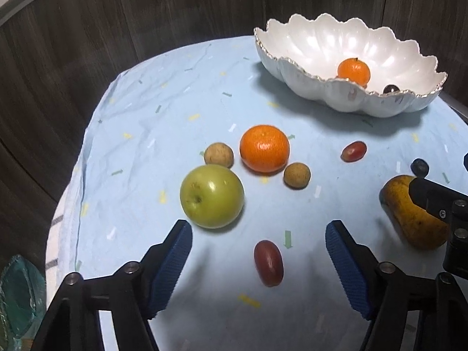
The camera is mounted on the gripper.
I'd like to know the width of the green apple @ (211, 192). approx. 4.7 centimeters
